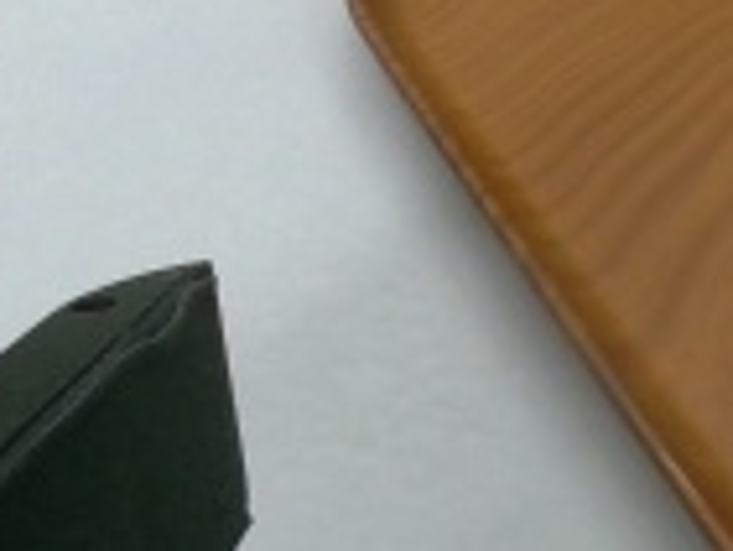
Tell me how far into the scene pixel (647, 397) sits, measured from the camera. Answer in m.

0.173

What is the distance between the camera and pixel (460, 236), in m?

0.201

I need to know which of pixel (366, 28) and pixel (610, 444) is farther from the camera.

pixel (366, 28)

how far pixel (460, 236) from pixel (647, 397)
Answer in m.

0.047

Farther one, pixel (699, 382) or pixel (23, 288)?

pixel (23, 288)

